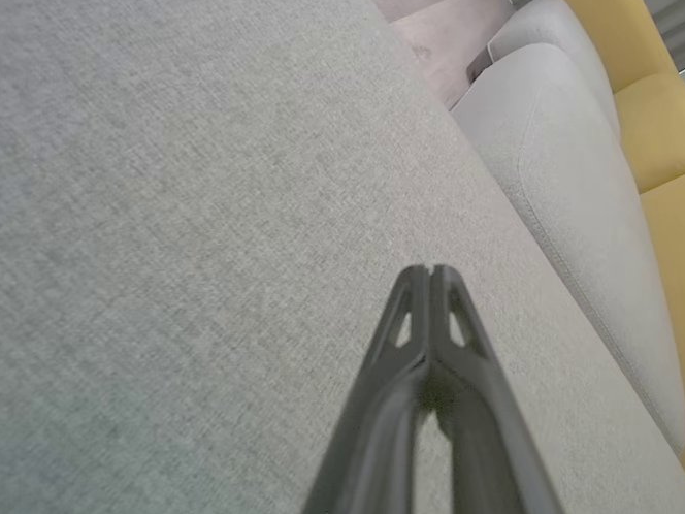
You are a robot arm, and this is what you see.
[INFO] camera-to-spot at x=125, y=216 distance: 14 centimetres
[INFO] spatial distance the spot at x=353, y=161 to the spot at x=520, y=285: 15 centimetres
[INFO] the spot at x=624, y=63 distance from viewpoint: 233 centimetres
